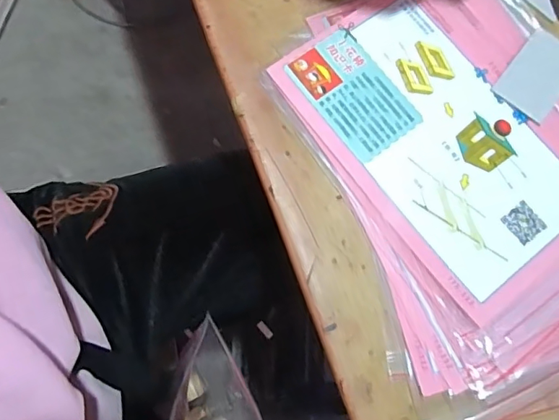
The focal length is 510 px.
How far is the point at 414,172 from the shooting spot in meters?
0.334

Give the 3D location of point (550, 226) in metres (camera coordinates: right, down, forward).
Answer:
(0.171, 0.010, 0.334)

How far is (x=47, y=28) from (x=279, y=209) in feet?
3.393

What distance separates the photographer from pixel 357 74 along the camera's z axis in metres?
0.346

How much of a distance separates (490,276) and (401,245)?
56 mm

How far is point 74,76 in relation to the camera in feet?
3.617

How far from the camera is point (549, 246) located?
1.084 ft

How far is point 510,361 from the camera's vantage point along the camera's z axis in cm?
30.6

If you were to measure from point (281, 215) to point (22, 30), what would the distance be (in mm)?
1053

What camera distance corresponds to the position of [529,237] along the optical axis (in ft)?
1.087

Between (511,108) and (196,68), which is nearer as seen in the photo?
(511,108)

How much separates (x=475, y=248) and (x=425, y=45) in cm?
14.3

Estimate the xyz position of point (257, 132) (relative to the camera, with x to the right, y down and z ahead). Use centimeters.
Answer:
(-1.5, -5.1, 32.8)

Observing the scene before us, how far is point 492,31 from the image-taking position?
36.3cm

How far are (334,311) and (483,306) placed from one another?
0.089m

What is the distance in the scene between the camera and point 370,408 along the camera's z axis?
30.2 cm

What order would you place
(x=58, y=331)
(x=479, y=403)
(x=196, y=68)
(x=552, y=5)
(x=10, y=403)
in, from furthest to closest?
1. (x=196, y=68)
2. (x=552, y=5)
3. (x=58, y=331)
4. (x=479, y=403)
5. (x=10, y=403)

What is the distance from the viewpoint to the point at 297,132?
33.2cm

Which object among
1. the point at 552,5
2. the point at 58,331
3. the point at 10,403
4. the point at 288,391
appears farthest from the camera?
the point at 288,391

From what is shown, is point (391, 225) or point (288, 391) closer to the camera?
point (391, 225)

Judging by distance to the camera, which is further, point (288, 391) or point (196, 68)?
point (196, 68)

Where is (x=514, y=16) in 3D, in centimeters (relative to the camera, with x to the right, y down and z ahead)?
(16.8, -14.0, 36.9)

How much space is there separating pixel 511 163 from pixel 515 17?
11.1 centimetres
